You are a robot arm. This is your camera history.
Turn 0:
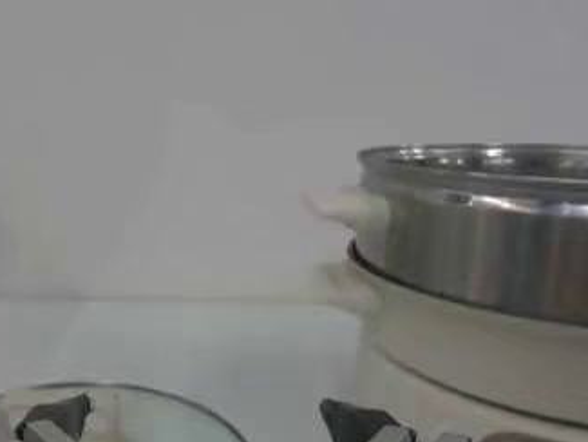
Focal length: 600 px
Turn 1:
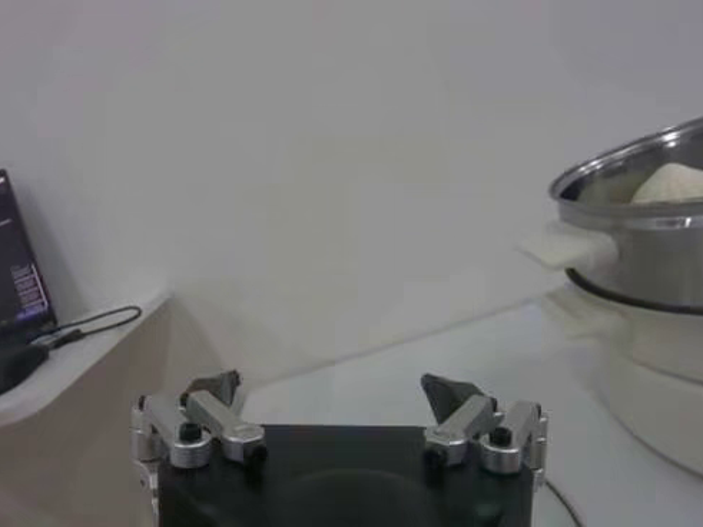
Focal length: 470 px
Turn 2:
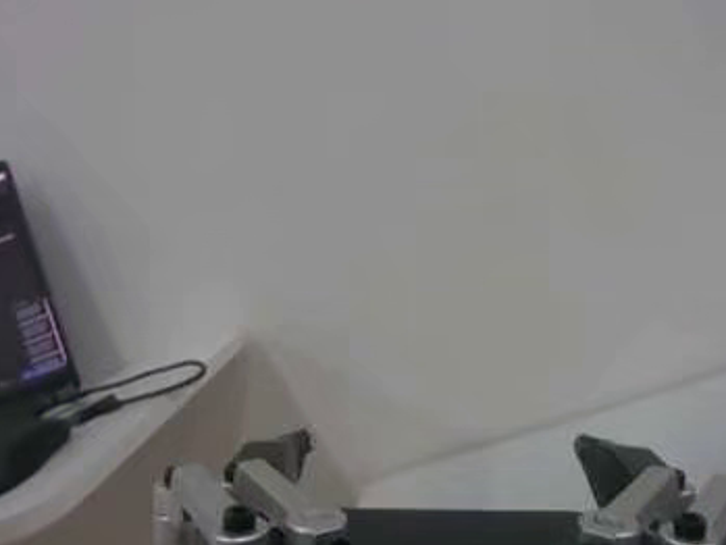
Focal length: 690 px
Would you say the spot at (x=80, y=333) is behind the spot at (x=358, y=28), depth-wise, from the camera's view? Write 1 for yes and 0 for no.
1

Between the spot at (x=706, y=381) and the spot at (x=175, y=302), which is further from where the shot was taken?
the spot at (x=175, y=302)

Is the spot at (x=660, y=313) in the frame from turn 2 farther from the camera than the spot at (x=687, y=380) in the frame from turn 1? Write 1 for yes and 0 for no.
1

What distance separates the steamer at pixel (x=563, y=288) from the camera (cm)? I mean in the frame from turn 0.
33.0 centimetres

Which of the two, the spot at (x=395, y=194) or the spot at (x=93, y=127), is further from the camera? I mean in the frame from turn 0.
the spot at (x=93, y=127)

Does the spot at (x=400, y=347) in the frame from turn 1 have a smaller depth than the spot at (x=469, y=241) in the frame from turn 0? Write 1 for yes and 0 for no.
0

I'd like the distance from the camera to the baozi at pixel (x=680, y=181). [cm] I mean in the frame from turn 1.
44.1 centimetres

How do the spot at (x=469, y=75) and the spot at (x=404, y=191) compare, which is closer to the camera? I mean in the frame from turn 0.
the spot at (x=404, y=191)

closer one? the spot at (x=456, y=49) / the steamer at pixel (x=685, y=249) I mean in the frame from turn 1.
the steamer at pixel (x=685, y=249)

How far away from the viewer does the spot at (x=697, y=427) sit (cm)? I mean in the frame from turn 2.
58.4 centimetres

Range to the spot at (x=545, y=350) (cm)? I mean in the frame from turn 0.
34.0 centimetres

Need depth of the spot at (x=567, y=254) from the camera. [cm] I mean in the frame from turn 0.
32.7 centimetres

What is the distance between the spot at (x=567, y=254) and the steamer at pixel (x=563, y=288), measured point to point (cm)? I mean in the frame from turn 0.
1.8 centimetres

